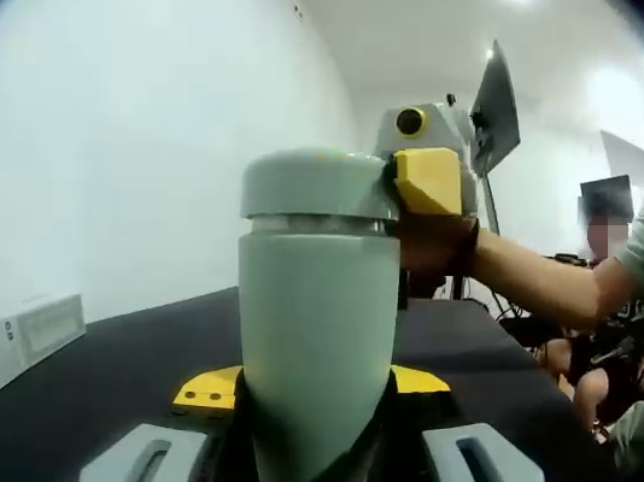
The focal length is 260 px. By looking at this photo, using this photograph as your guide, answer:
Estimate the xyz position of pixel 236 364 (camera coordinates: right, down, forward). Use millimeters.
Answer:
(-95, 139, 252)

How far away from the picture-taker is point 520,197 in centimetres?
183.5

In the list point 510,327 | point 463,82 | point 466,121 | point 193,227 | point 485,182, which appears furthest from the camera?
point 463,82

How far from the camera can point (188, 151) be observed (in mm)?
544

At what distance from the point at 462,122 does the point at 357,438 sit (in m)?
0.216

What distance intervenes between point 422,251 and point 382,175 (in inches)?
5.44

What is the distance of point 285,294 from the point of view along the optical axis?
0.072 metres

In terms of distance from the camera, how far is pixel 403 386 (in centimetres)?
8.2

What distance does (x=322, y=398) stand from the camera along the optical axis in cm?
7.1

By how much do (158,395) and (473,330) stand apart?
449 millimetres

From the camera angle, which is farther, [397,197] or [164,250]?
[164,250]

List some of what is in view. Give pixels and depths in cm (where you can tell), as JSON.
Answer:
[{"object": "flat white box", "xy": [24, 341]}, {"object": "dark table", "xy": [122, 365], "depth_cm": 19.4}]

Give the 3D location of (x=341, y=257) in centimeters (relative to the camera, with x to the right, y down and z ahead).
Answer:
(0.6, 0.5, 7.1)

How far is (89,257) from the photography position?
12.15 inches

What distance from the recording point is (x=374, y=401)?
0.261 feet

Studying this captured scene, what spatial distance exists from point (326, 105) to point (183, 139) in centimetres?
126.4

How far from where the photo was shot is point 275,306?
73 mm

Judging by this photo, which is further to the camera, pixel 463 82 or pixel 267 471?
pixel 463 82
